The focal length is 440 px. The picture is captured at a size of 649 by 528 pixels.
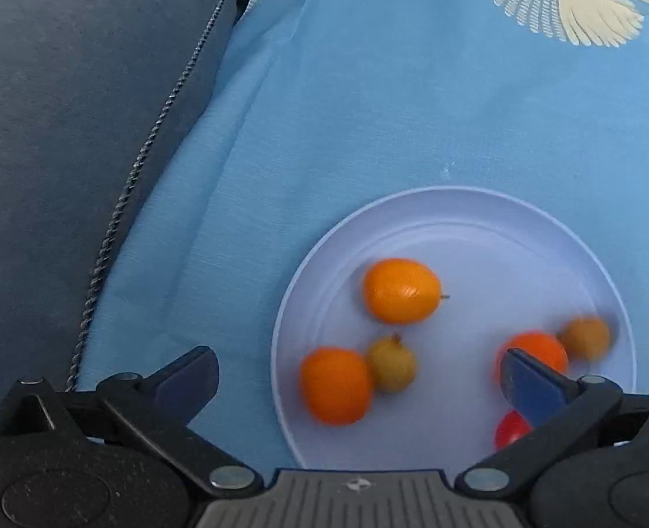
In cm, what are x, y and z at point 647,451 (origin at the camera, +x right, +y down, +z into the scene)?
(5.2, 3.2, 5.1)

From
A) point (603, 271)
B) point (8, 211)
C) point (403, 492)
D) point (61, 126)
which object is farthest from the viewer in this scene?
point (603, 271)

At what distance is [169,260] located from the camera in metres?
0.224

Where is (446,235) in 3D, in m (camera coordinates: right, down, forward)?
(0.067, -0.016, 0.233)

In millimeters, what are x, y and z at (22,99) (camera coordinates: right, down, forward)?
(-141, -73, 153)

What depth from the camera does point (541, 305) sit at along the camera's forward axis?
0.214 meters

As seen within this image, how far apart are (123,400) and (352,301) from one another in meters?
0.149

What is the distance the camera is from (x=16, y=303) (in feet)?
0.492

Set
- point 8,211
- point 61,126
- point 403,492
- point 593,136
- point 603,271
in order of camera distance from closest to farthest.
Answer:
point 403,492 < point 8,211 < point 61,126 < point 603,271 < point 593,136

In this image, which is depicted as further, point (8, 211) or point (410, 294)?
point (410, 294)

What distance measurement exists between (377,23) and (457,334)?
0.859 ft

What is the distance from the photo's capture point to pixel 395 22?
1.055ft

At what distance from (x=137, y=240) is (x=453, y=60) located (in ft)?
0.860

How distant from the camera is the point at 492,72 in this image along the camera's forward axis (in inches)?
11.67

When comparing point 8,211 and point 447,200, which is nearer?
point 8,211

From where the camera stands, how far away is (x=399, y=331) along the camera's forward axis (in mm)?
215

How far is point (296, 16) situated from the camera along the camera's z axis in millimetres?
327

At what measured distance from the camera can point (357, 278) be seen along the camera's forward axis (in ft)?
0.734

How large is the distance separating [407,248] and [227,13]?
275mm

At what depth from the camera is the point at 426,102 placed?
0.286 meters

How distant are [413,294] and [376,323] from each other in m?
0.026

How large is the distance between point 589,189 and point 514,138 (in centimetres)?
6.4

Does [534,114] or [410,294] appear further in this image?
[534,114]
